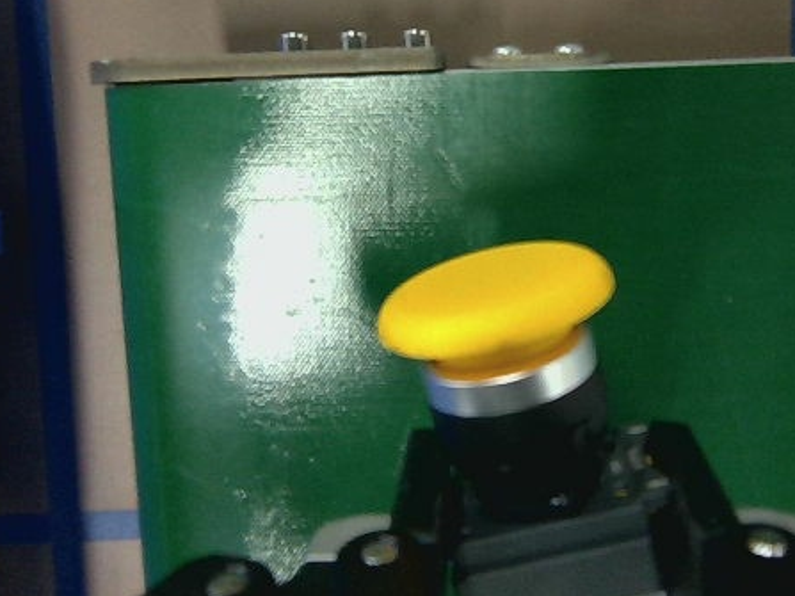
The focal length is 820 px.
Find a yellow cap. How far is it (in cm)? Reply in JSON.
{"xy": [489, 312], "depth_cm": 13.6}
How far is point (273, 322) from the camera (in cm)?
19.3
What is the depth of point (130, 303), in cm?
19.3
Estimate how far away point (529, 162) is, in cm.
19.1
